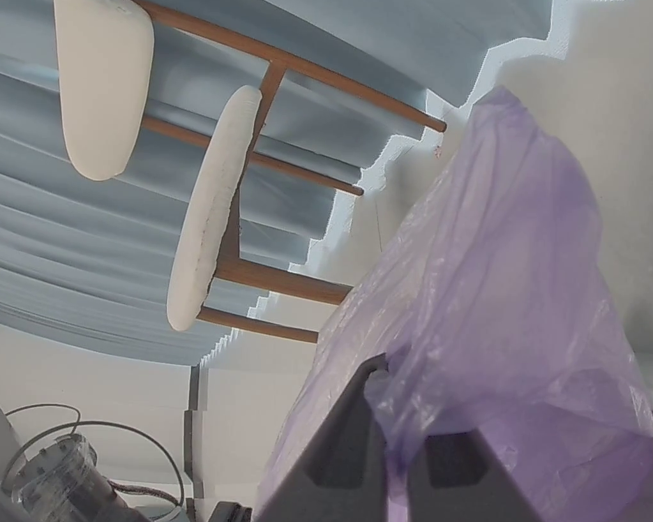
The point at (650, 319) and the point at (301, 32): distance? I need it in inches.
The distance separating the point at (650, 319) and the point at (301, 32) is roughly 28 inches.

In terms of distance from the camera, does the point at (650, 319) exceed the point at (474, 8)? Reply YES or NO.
NO

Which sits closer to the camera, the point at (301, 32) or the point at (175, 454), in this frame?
Of the point at (301, 32) and the point at (175, 454), the one in front from the camera's view is the point at (301, 32).

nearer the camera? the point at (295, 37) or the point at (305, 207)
Checking the point at (295, 37) against the point at (305, 207), the one with less depth is the point at (295, 37).

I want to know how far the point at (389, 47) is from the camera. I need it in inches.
The distance from the camera to the point at (389, 47) is 19 inches.

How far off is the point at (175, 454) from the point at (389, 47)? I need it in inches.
The real-world distance between the point at (389, 47) and the point at (175, 454) is approximately 153 inches.

